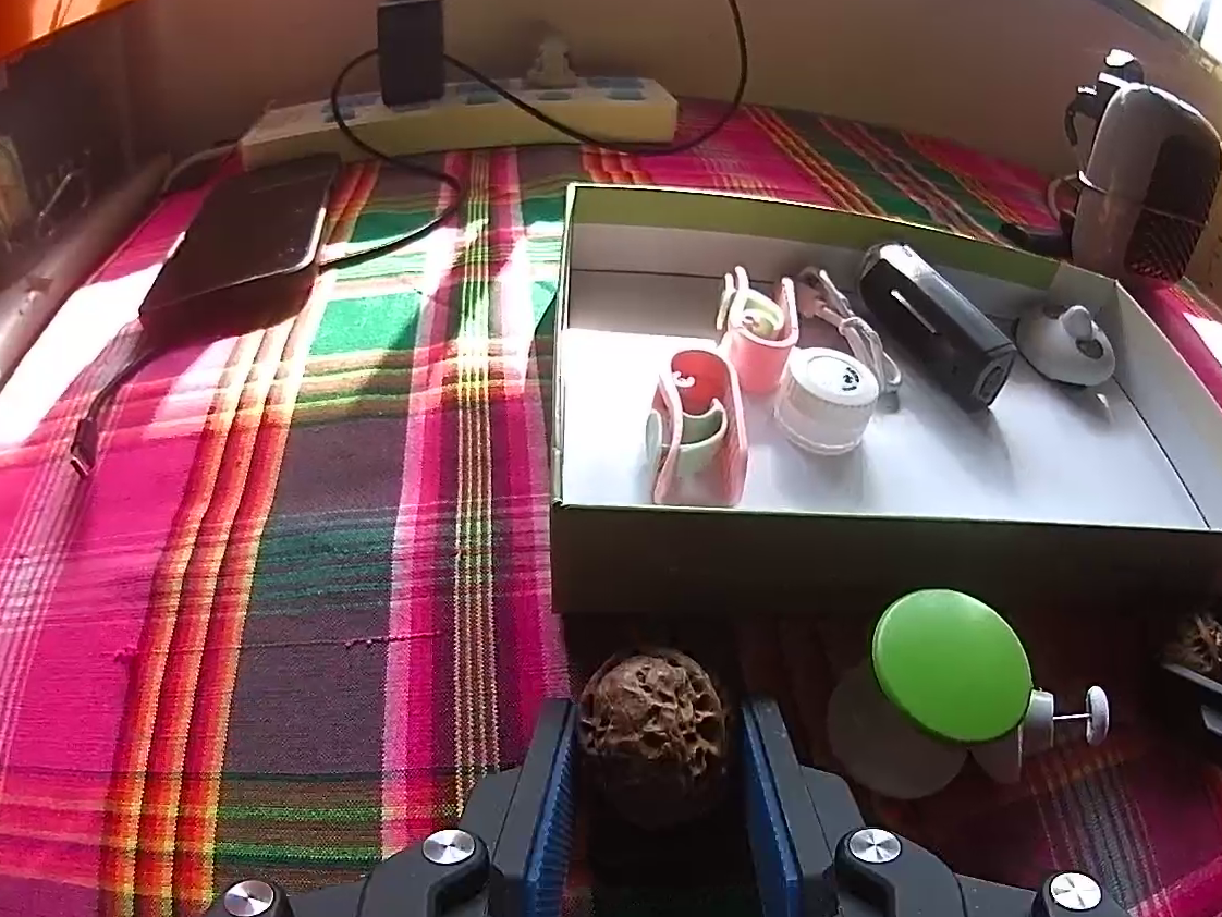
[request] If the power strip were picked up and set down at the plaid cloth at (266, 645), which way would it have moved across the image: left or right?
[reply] left
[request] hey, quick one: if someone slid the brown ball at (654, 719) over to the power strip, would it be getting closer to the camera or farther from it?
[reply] farther
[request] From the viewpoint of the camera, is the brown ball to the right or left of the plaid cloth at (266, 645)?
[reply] right
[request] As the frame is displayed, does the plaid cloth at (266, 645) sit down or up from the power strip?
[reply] down
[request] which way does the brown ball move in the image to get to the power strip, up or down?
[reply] up
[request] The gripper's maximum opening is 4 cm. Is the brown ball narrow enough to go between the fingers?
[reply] Yes.
